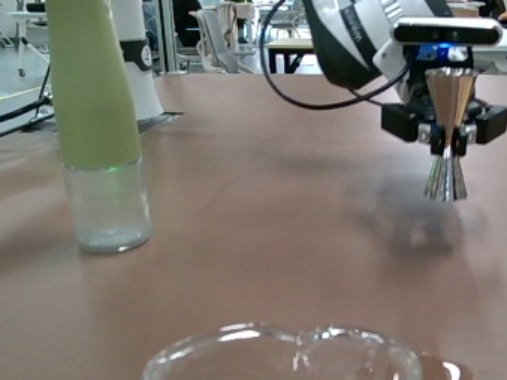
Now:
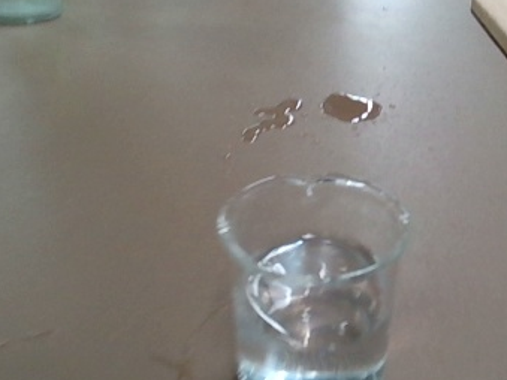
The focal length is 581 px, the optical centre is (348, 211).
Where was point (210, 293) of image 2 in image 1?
out of view
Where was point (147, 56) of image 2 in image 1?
[233, 298]
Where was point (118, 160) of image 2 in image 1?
out of view
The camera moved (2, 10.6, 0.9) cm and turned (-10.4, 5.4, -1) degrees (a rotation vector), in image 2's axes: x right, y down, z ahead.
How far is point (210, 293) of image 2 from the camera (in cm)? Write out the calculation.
Same point in image 1: out of view, so can't triangulate
Estimated depth: about 21.3 cm
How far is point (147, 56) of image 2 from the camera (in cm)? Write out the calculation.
Same point in image 1: (233, 298)
Lens distortion: small
Without the rotation = (233, 298) rotated by (10.4, -5.4, 1) degrees = (176, 190)
Shift in y = 190 - 56 = 134 px
Pixels from centre = 190 - 211 = -21 px
Depth = (focal length * move down - pixels from centre * move ahead) / shift = (581 * 10.6 - (-21) * 0.9) / 134 = (6158.6 - (-18.9)) / 134 = 6177.5 / 134 = 46.1 cm
